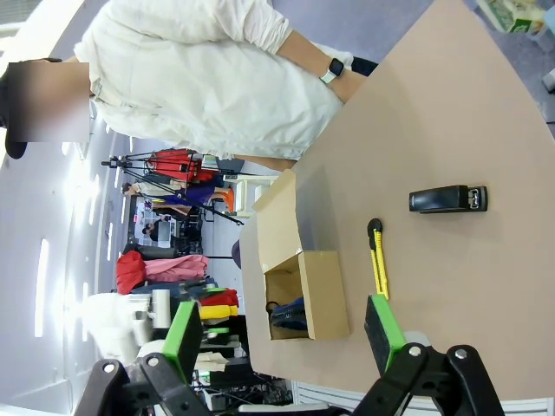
Which is farther out, the stapler located at [448, 198] or the utility knife located at [379, 261]?
A: the utility knife B: the stapler
Answer: A
Which of the two, point [251, 22] or point [42, 392], is further from the camera?
A: point [251, 22] B: point [42, 392]
Answer: B
Length of the straight line joining point [255, 133] and the stapler located at [448, 198]?
A: 79.0 inches B: 21.3 inches C: 41.1 inches
Answer: B
Which has the larger depth value, the table located at [451, 104] or point [54, 338]?
A: the table located at [451, 104] B: point [54, 338]
Answer: B
Could you estimate how far point [47, 378] is from the camera?
A: 50.6 inches B: 99.9 inches C: 36.0 inches D: 71.1 inches
Answer: B
